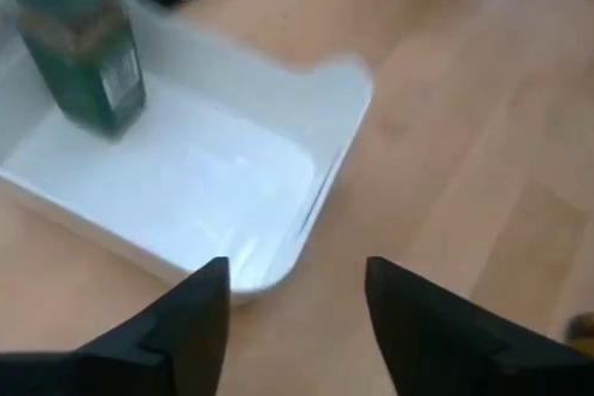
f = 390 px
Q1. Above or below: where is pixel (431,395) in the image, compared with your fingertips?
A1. below

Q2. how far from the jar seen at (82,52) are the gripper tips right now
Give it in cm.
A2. 16.4

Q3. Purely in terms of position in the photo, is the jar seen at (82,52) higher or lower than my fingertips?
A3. higher

